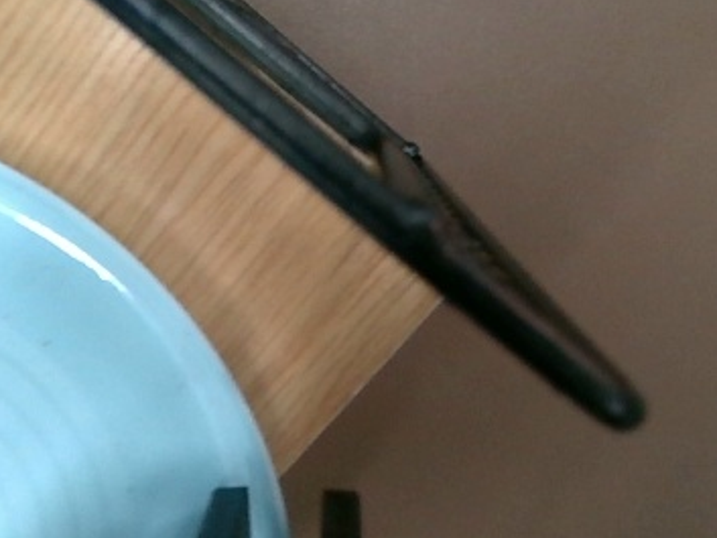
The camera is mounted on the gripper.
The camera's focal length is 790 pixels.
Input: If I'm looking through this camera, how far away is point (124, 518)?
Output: Depth: 167 mm.
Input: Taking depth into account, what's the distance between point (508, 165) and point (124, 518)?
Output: Looks like 203 mm.
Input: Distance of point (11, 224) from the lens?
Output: The camera is 151 mm from point (11, 224).
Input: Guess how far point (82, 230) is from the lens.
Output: 151 mm or so.
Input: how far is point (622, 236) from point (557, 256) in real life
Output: That's roughly 27 mm.
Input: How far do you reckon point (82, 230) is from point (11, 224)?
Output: I get 14 mm.
